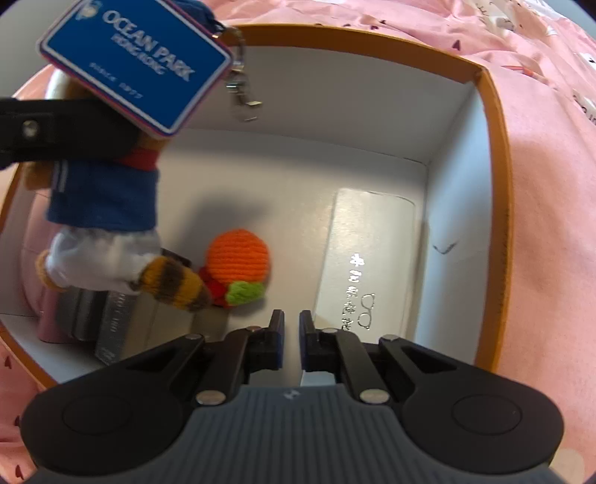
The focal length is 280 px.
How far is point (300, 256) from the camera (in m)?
0.200
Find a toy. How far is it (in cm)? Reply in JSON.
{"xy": [234, 273], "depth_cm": 16.8}
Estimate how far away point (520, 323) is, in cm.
10.5
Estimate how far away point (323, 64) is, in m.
0.136
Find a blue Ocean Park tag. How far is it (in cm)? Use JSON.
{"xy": [141, 54], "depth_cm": 6.1}
